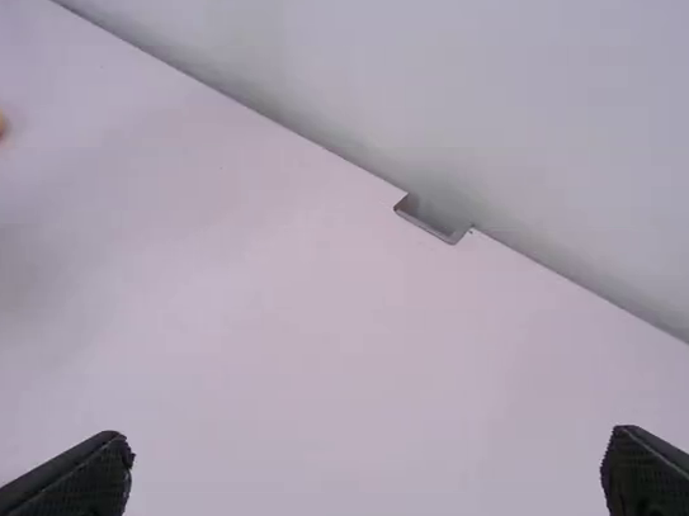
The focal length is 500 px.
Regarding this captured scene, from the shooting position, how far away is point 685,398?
334 mm

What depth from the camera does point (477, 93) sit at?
38.6 cm

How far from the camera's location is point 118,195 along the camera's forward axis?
0.432 meters

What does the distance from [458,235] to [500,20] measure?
0.551 ft

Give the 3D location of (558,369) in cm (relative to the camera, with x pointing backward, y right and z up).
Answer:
(-34.5, 15.3, -8.0)

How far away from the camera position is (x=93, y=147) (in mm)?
473

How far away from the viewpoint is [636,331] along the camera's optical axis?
1.221ft

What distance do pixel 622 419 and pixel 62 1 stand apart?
0.828m

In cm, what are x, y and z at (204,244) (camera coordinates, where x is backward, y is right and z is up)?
(-40.1, -11.0, 1.1)

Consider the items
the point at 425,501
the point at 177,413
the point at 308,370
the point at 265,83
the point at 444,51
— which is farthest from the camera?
the point at 265,83

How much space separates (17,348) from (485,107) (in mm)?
373

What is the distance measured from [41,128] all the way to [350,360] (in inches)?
14.95

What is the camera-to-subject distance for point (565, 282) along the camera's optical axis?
401 millimetres

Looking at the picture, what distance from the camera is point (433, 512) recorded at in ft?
0.901

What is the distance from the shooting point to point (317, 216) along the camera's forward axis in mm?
432

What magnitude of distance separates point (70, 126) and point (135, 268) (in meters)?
0.206

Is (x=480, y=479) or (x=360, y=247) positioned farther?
(x=360, y=247)

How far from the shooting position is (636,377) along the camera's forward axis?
1.128ft

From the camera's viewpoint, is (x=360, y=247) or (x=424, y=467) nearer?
(x=424, y=467)

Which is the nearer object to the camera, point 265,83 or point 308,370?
point 308,370

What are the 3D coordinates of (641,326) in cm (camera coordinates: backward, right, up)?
(-37.6, 23.3, -5.4)

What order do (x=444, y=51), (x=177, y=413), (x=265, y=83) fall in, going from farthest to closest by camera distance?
(x=265, y=83) → (x=444, y=51) → (x=177, y=413)

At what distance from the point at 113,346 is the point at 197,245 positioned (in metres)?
0.102
